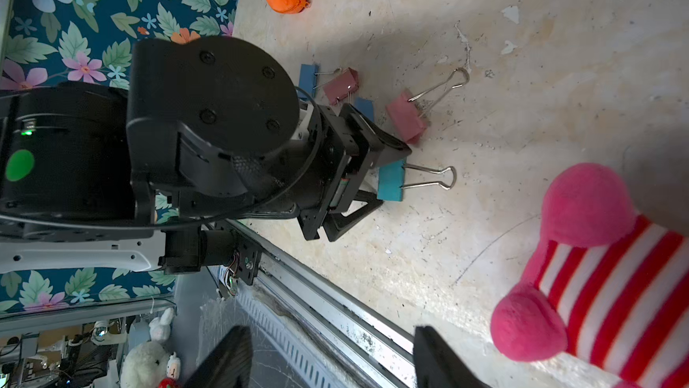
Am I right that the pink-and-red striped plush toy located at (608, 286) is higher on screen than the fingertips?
Yes
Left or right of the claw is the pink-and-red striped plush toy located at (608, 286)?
Right
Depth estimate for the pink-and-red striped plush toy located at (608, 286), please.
Around 13.2 cm
